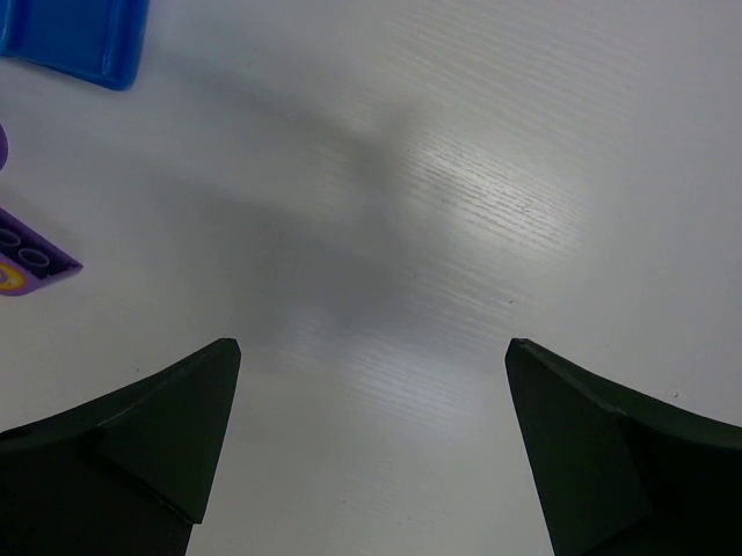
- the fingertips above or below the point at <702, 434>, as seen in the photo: Above.
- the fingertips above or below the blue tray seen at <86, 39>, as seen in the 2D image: Below.
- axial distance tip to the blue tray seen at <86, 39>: 11.2 centimeters.
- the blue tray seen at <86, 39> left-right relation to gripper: Left.
